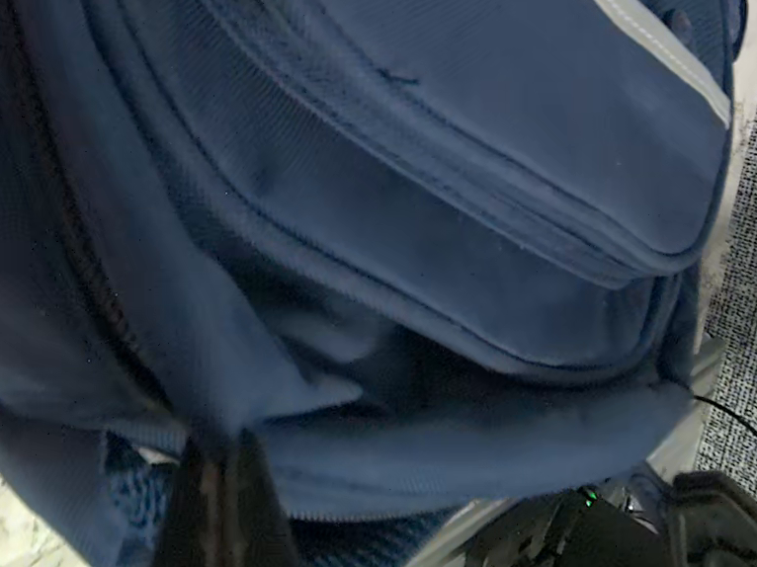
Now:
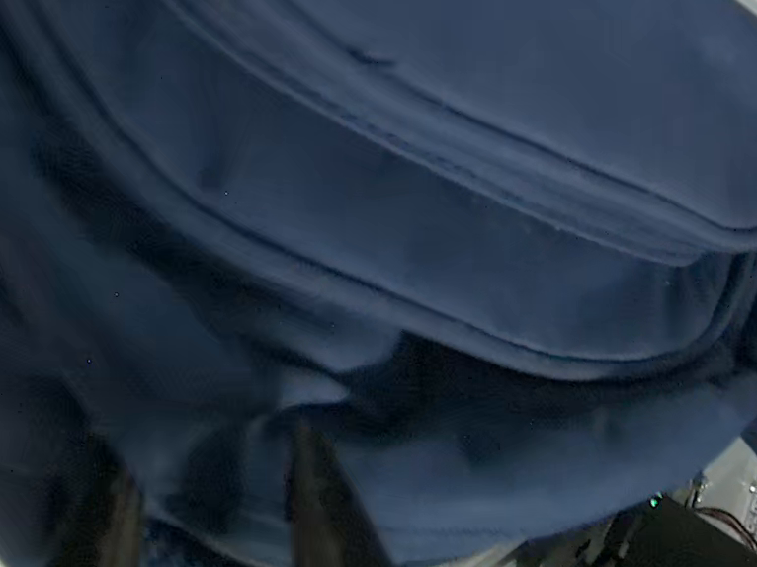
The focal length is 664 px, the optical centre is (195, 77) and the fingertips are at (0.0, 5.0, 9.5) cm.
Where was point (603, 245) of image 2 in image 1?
[557, 265]
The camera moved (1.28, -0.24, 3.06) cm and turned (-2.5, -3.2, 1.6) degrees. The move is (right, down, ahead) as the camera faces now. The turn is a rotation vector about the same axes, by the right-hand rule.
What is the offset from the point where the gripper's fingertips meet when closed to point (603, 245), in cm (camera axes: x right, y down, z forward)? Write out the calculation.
Same point in image 1: (557, 265)
Lens distortion: small, but non-square pixels can throw off triangulation
Depth by eye ≈ 13.6 cm
Right of the camera ≈ 8.3 cm
Down from the camera ≈ 3.2 cm
From the fingertips = (right, down, depth) − fingertips = (8.3, 3.2, 13.6) − (0.0, 5.0, 9.5) = (8.3, -1.8, 4.1) cm
Would closing now pinch that exact spot? no
